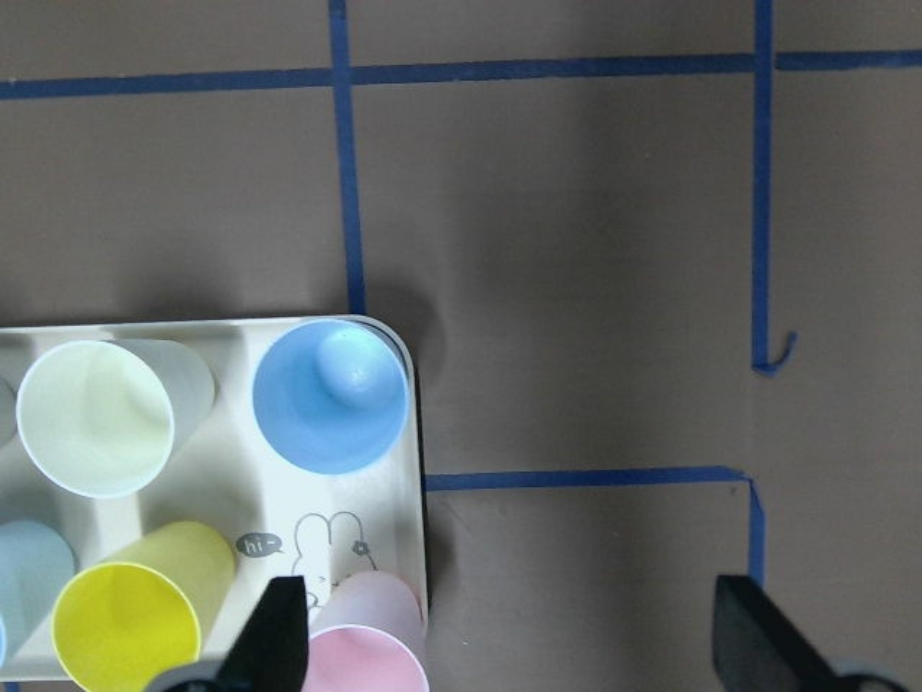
Prompt: To grab the paper cup located at column 136, row 616, should the gripper move toward the left or right side of the image?
Response: Left.

Prompt: Exchanging the pale-blue cup located at column 332, row 389 with the paper cup located at column 136, row 616, does the paper cup located at column 136, row 616 travel toward the image's left or right side?
Response: Right.

